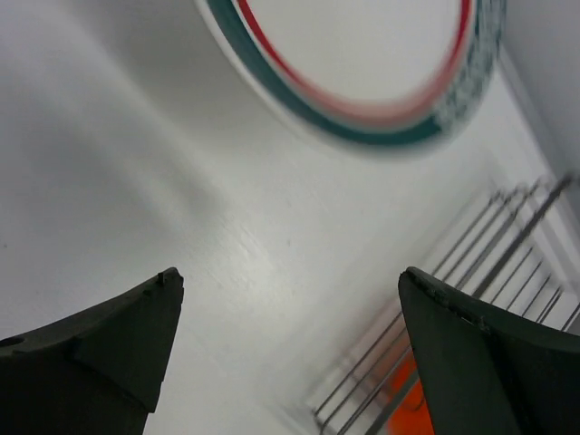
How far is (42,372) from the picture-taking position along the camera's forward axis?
0.217ft

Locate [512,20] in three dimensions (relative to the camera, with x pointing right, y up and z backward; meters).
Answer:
(0.289, 0.253, -0.449)

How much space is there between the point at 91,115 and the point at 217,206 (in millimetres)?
125

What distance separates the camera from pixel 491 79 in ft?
1.454

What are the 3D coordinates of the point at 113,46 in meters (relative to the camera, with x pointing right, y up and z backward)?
(-0.141, 0.139, -0.288)

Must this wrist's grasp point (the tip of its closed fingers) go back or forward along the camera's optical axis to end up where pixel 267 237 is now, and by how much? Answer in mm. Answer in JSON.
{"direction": "forward", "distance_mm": 205}

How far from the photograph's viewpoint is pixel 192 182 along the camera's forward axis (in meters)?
0.322

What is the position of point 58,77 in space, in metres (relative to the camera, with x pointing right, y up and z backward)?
(-0.179, 0.109, -0.277)

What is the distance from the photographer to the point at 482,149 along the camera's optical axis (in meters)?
0.449

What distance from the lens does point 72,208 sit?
11.44 inches

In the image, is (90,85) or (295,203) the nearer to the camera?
(90,85)

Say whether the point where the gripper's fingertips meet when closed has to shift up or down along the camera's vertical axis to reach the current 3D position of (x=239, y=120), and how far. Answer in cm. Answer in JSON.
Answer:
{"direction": "up", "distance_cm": 11.4}

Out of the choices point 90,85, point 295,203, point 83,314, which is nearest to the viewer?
point 83,314

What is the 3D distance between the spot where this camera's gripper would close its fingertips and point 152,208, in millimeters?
203

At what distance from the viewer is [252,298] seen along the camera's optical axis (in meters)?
0.355

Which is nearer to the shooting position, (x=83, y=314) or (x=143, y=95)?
(x=83, y=314)

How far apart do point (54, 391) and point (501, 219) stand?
0.527 m

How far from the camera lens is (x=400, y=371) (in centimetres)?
41.9

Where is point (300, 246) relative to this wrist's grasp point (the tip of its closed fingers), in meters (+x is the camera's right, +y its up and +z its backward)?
(0.014, -0.006, -0.219)

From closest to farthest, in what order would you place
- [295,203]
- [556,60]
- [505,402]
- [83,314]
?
[505,402]
[83,314]
[295,203]
[556,60]

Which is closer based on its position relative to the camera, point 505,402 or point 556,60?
point 505,402

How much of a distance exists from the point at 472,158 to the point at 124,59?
400 millimetres

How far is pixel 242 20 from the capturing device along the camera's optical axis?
0.321 m

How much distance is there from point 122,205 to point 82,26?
5.64 inches

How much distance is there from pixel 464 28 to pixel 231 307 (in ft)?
1.366

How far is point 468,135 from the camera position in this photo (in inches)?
17.22
